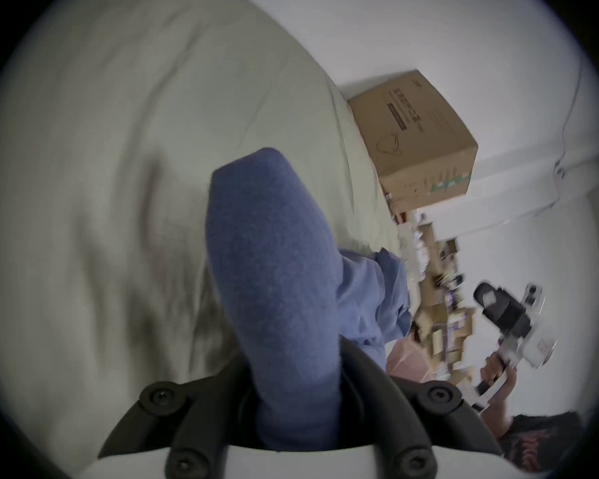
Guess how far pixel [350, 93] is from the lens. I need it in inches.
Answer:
35.2 in
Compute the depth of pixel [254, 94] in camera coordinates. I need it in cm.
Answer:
17.9 cm
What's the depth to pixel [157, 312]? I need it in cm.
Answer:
7.6 cm
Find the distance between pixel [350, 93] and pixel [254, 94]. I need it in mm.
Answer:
1058 mm
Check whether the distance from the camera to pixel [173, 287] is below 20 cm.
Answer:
Yes
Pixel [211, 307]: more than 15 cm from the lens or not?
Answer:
No
